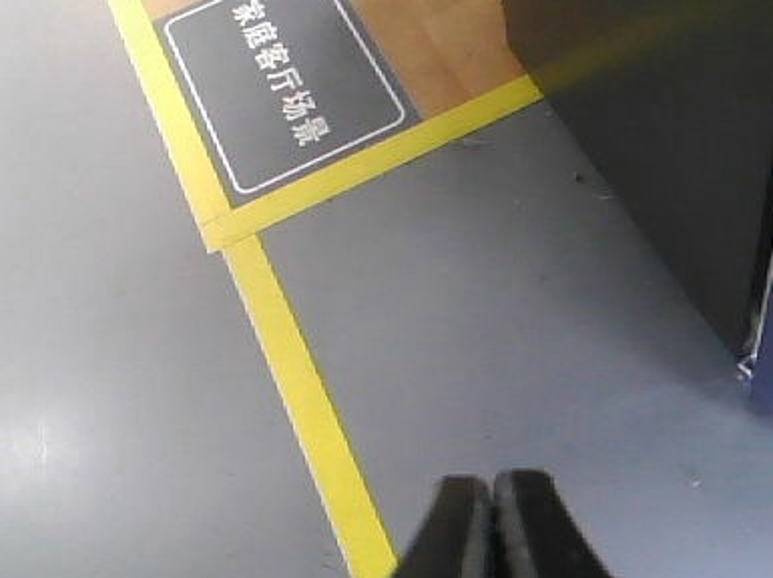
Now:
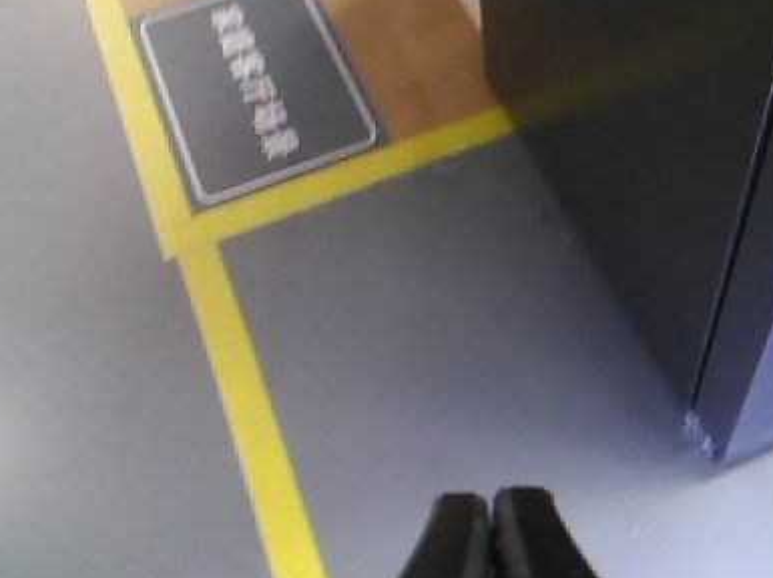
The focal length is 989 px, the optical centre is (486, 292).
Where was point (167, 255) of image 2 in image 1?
[211, 250]
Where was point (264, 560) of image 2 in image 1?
[328, 538]
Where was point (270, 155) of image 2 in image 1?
[301, 143]
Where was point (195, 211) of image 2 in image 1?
[234, 205]
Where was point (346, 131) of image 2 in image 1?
[376, 113]
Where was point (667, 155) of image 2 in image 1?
[694, 105]
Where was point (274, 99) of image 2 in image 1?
[301, 87]
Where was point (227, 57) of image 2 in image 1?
[252, 50]
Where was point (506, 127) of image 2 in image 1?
[535, 96]
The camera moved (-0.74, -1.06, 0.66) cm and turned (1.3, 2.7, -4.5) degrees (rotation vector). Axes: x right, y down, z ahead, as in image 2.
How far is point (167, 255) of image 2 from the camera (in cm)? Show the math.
Same point in image 1: (211, 250)
Lens distortion: small
Without the rotation = (211, 250) rotated by (-1.3, -2.7, 4.5) degrees = (164, 248)
Parallax in y = 248 − 255 = -7 px, too small to triangulate
Estimated depth ≈ 135.0 cm
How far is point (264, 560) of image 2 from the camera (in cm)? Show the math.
Same point in image 1: (328, 538)
Lens distortion: small
Without the rotation = (328, 538) rotated by (-1.3, -2.7, 4.5) degrees = (259, 549)
Parallax in y = 549 − 560 = -11 px
Pixels from centre = 549 − 292 = 257 px
Depth = (focal length × move down − pixels from centre × move ahead) / parallax = (989 × (-1.06) − 257 × 0.66) / (-11) = (-1048.34 − 169.62) / (-11) = -1217.96 / (-11) = 110.7 cm
